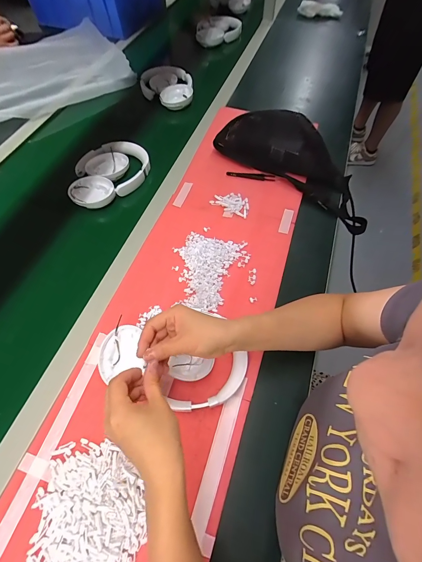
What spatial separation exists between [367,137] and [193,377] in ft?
5.947

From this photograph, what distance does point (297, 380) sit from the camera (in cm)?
46.2

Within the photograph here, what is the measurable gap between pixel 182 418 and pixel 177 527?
0.490 feet

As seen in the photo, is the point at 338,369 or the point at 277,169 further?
the point at 277,169

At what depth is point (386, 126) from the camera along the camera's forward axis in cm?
155.5

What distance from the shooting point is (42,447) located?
38.9 cm

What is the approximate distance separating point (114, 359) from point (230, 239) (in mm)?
302

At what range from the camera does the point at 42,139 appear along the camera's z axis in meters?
0.812

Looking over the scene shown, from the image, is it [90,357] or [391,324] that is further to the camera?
[90,357]

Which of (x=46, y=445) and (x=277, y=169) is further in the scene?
(x=277, y=169)

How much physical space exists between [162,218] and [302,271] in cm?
32.6

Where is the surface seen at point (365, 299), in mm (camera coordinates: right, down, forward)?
(206, 24, 386)

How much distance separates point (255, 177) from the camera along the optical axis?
26.26 inches

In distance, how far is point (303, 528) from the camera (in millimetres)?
248

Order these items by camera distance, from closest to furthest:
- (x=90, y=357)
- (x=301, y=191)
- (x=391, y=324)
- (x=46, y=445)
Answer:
(x=391, y=324)
(x=46, y=445)
(x=90, y=357)
(x=301, y=191)

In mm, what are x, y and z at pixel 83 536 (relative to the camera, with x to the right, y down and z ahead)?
(-145, 290, 328)

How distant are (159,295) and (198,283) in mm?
71

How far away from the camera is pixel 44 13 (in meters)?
1.143

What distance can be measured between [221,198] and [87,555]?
594 mm

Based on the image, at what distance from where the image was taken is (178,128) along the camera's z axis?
93.4cm

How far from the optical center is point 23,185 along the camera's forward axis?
76.2cm

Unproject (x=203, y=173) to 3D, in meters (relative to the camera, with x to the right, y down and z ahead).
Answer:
(-0.019, -0.250, 0.672)

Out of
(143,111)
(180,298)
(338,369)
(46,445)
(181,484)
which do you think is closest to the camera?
(181,484)
